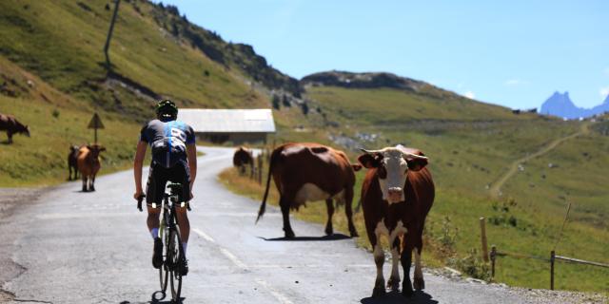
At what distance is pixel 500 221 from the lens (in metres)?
30.7

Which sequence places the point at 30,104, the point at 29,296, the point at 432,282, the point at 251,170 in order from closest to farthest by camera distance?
the point at 29,296 → the point at 432,282 → the point at 251,170 → the point at 30,104

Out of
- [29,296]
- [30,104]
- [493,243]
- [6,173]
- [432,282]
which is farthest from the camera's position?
[30,104]

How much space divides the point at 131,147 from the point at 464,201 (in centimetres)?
2809

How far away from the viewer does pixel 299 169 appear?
1617 cm

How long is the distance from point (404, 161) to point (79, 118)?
57.6m

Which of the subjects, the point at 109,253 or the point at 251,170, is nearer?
the point at 109,253

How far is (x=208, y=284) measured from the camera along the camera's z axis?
32.8 feet

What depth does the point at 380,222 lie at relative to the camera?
9547mm

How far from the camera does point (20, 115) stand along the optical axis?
5016 cm

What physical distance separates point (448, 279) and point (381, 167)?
2893mm

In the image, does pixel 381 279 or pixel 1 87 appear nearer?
pixel 381 279

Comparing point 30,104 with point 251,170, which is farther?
point 30,104

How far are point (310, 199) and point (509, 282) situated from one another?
19.8 feet

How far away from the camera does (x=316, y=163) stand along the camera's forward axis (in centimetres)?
1627

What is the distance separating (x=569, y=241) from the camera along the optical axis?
2817 cm

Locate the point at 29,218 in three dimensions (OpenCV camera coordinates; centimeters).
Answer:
(-700, 169, 1850)

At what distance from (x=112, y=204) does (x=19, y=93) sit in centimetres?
4731

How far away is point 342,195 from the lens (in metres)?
16.8

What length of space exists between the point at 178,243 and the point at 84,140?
138ft

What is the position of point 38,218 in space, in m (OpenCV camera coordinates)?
(-6.78, 1.69, 18.50)

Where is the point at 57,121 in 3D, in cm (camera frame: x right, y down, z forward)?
(-1868, -234, 5488)

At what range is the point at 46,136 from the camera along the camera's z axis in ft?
144
